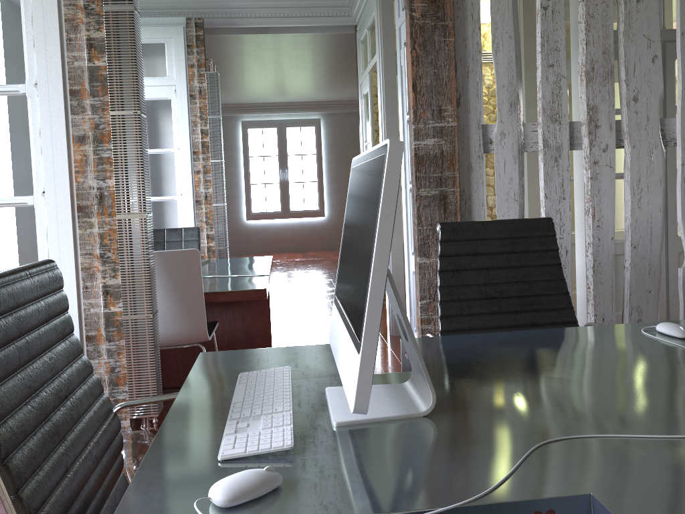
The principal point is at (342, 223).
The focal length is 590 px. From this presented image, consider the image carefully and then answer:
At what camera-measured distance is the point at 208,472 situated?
88 cm

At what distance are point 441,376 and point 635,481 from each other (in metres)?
0.52

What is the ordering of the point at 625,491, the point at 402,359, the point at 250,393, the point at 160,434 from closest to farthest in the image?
the point at 625,491 < the point at 160,434 < the point at 250,393 < the point at 402,359

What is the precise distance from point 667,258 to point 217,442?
13.1 feet

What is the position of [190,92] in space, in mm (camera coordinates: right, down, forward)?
(-1371, -1186, 5358)

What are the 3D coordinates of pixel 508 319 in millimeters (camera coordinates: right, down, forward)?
(564, 324, 2008)

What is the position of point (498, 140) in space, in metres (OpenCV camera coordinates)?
(0.63, -0.34, 2.40)

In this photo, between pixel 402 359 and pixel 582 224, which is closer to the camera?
pixel 402 359

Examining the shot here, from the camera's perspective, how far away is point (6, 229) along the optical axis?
2313 millimetres

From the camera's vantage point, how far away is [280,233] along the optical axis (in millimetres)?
12042

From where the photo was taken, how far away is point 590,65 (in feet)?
7.96

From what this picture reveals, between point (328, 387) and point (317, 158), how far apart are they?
35.6 ft

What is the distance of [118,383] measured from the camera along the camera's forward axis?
234 centimetres

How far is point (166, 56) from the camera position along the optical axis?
5338 millimetres

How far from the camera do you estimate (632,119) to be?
8.05ft

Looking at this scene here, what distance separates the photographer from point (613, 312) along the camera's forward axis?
248cm

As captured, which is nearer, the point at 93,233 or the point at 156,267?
the point at 93,233

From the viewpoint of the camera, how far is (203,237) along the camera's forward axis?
5429 millimetres

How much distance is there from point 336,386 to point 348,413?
177 mm

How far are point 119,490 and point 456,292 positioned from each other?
118 centimetres

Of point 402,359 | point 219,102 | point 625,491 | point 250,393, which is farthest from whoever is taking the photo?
point 219,102

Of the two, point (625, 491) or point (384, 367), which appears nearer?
point (625, 491)

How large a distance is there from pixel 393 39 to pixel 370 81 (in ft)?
2.27
